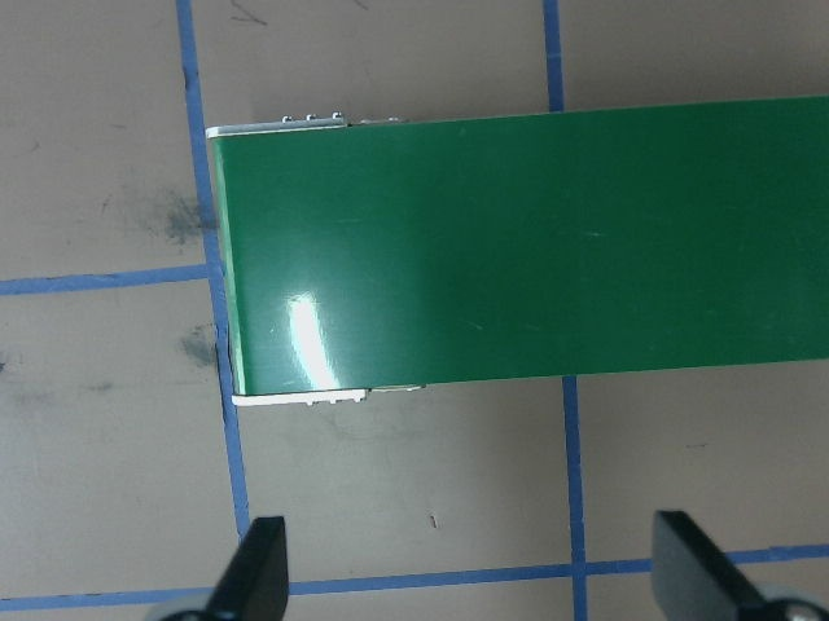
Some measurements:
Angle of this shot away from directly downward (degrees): 7°
